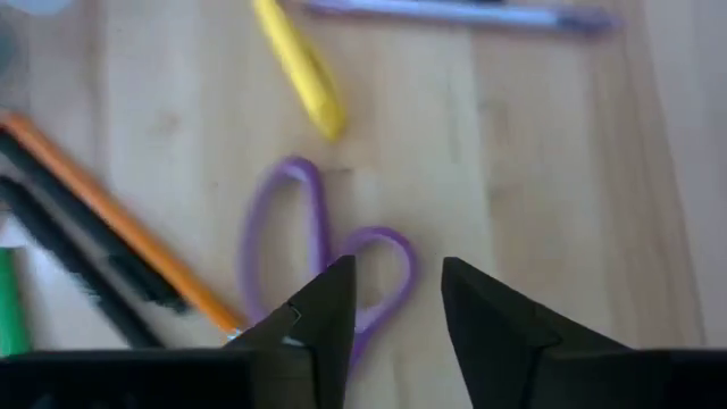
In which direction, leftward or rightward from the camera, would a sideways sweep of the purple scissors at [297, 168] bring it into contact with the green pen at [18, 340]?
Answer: leftward
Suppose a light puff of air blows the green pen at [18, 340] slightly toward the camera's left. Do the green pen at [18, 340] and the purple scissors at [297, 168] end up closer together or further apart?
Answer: further apart
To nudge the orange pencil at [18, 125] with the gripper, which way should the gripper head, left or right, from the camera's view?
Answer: left
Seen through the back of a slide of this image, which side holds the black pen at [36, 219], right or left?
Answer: right
